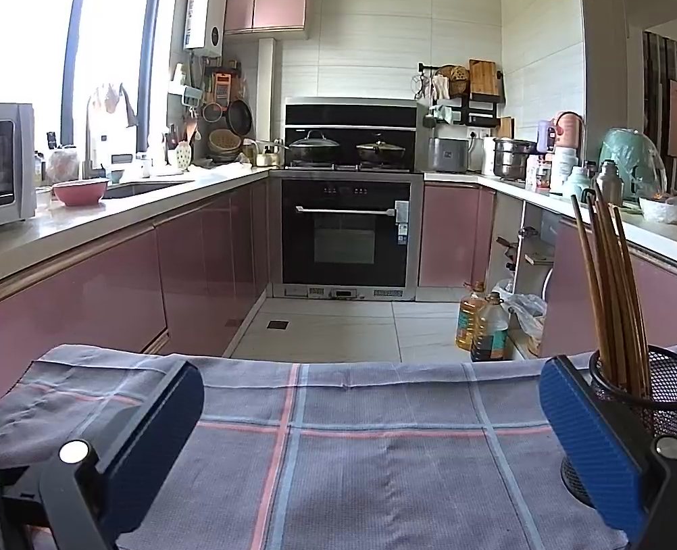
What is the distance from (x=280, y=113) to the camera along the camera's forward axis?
2.79 metres

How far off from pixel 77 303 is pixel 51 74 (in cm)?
118.8

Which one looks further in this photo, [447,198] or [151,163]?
[447,198]

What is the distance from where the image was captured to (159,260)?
1.10 m

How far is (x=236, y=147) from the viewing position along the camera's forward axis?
8.878ft

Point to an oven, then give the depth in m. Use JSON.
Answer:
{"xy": [348, 240], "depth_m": 2.493}

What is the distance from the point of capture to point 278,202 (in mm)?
2434

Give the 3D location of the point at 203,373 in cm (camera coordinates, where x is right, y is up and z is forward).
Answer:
(-13.8, -10.1, 40.1)

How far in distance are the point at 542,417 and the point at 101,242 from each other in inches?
34.36

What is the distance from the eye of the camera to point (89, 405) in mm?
314

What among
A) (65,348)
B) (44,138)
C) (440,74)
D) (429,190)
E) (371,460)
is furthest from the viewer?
(440,74)

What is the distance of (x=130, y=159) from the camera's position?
195.0 centimetres

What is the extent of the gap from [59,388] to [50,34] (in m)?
1.60

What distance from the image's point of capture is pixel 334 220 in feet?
8.06

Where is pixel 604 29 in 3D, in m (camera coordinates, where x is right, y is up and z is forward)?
(1.239, 1.144, 1.407)

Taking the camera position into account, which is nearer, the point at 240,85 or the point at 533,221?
the point at 533,221

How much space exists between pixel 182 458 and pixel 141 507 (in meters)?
0.24

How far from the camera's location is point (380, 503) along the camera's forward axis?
0.25 metres
